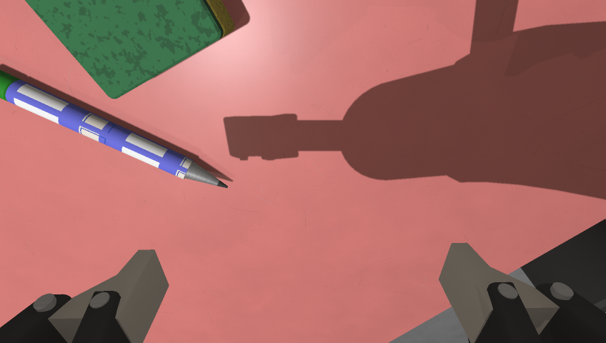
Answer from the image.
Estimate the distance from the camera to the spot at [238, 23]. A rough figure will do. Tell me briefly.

6 in or so.

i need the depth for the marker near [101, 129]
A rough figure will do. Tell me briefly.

Depth: 6 in.

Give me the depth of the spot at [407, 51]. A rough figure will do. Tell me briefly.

I'd say 6 in.

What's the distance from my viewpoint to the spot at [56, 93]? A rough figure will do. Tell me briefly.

Depth: 6 in.

